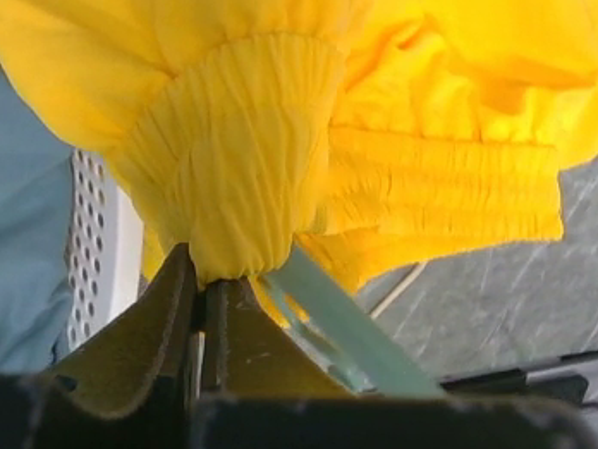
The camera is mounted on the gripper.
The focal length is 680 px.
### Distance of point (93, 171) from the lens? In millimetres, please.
Around 291mm.

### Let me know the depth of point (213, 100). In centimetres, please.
Around 16.4cm.

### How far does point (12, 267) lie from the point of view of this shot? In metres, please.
Around 0.305m.

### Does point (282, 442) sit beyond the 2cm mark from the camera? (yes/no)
Yes.

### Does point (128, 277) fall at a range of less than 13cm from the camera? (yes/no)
No.

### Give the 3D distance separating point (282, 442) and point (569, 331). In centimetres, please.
Around 67.0cm.

